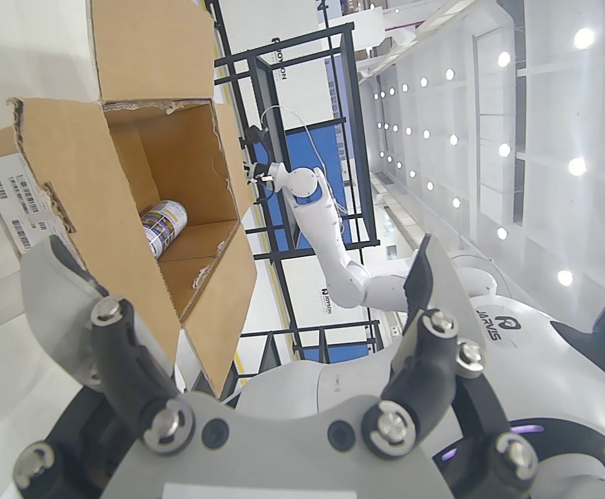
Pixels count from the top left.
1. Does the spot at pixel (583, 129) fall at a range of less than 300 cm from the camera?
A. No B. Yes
A
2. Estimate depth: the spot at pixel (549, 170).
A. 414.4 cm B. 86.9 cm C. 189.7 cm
A
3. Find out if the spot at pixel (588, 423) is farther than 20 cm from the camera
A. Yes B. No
A
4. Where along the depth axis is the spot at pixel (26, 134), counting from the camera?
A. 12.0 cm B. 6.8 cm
A
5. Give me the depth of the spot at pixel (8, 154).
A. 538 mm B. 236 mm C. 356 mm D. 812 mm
B
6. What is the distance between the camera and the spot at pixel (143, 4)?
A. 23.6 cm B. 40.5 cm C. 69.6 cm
A
